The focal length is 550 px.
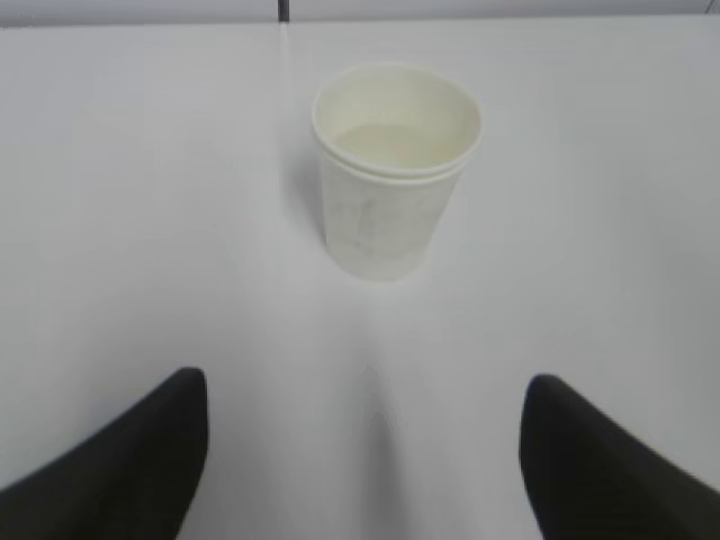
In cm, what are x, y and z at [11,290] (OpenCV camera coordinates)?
(-15.7, 1.8, 25.2)

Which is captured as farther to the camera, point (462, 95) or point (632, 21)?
point (632, 21)

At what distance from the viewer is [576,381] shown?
0.820 ft

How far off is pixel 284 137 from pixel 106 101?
11.1 cm

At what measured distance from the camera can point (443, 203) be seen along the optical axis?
0.777ft

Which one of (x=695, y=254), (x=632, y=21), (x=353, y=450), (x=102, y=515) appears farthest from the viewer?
(x=632, y=21)

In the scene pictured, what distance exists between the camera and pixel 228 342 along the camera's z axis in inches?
9.69

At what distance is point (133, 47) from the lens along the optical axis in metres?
0.38

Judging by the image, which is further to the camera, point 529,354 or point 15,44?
point 15,44

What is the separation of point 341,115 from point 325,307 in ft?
0.29

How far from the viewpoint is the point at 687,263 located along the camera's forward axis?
0.985 feet

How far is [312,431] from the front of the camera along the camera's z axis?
0.738 ft

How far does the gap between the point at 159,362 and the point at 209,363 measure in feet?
0.07

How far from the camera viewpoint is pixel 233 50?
15.30 inches

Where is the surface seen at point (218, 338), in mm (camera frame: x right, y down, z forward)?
(-63, 39, 247)

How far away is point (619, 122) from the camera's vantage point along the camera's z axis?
375 mm

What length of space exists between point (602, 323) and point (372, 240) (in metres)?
0.12
